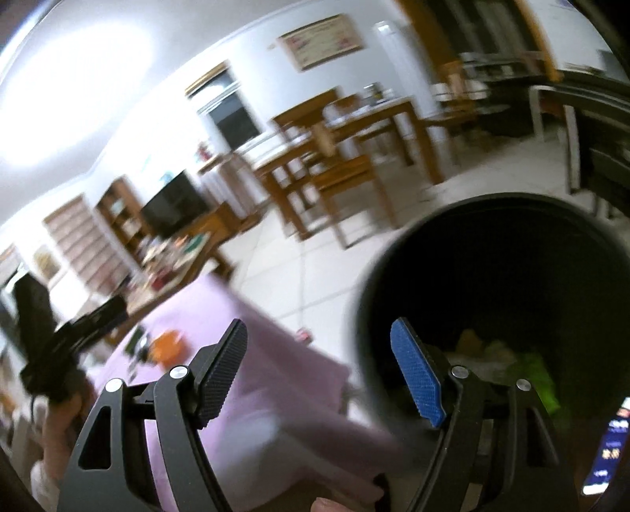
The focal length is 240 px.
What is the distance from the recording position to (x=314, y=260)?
185.1 centimetres

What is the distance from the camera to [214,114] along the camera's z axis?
296.2 centimetres

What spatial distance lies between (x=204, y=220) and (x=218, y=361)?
11.741 ft

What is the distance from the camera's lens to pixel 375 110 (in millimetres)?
1544

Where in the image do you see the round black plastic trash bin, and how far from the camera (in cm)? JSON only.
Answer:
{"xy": [378, 283], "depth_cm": 23.5}

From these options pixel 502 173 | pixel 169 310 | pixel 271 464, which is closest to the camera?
pixel 271 464

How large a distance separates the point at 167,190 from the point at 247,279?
2270mm

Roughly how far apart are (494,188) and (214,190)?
3369 millimetres

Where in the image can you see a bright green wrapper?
[539,378]

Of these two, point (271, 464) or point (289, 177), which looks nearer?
point (271, 464)

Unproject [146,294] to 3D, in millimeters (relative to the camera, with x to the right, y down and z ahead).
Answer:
(-1606, 283, 1885)

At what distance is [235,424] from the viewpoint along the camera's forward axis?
17.7 centimetres

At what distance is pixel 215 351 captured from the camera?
8.7cm

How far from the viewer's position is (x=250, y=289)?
77.66 inches

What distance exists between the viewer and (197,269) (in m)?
1.906

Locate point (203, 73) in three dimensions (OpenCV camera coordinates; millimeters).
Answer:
(-1680, -2857, 2498)

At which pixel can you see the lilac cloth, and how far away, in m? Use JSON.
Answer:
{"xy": [284, 394], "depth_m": 0.220}

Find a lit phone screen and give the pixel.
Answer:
(606,445)

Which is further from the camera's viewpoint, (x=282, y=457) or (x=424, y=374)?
(x=282, y=457)

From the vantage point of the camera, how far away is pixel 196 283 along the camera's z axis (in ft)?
1.645

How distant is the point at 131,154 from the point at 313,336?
4264 mm
